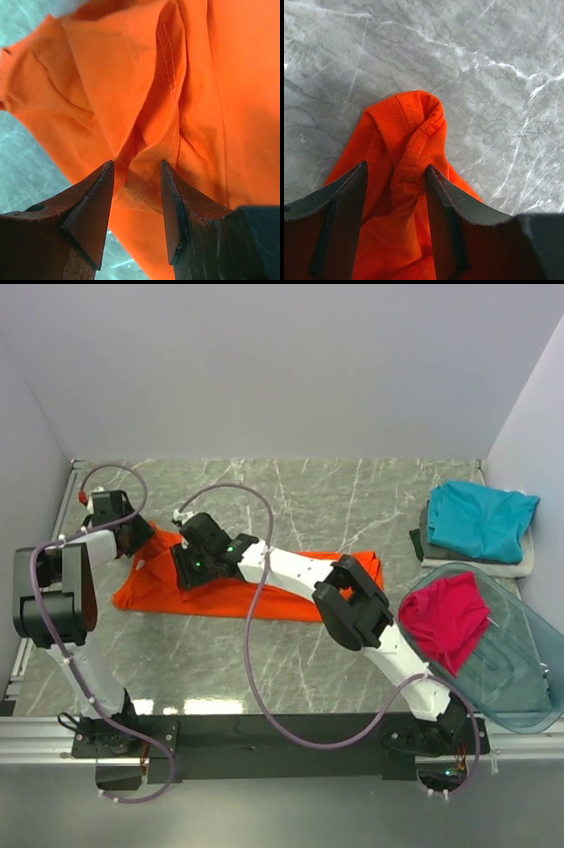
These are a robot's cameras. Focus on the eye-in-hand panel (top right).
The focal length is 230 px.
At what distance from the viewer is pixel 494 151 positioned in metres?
0.219

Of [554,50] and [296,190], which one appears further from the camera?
[554,50]

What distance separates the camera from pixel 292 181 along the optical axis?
13.6 cm

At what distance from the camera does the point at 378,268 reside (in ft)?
0.534

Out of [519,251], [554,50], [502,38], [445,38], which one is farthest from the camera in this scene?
[554,50]

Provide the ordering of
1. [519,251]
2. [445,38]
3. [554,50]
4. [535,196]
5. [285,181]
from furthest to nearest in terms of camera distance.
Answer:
[535,196], [554,50], [445,38], [285,181], [519,251]

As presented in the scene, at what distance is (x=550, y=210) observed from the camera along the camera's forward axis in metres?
0.289

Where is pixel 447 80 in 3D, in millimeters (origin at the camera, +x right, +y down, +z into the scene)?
(17, -46, 178)

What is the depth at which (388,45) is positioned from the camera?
0.150m

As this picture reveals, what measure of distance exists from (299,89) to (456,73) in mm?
113

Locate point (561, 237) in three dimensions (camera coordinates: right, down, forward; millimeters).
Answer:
(19, 13, 33)

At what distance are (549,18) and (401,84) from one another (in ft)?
0.534

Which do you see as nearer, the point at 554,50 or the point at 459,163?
the point at 459,163

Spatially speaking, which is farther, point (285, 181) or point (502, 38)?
point (502, 38)

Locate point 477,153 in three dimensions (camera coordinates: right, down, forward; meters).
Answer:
(0.047, 0.012, 0.209)

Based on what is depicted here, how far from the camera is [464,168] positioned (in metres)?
0.205

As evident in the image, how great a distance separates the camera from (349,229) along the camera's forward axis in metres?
0.101

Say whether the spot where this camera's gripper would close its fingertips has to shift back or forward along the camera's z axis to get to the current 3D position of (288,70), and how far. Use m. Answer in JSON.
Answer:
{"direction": "back", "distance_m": 0.025}

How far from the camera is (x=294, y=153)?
0.437 ft

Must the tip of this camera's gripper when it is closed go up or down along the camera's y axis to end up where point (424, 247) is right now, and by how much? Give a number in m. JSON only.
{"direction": "down", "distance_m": 0.065}

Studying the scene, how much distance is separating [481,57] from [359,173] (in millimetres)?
136

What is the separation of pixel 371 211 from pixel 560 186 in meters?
0.242

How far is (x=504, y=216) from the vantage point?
0.243ft

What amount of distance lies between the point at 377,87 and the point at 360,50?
1.00 inches

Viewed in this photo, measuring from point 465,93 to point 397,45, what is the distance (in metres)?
0.068

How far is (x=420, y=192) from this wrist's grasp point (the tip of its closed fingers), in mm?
22

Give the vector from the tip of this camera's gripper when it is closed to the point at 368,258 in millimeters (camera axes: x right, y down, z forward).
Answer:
(-22, 66, 11)
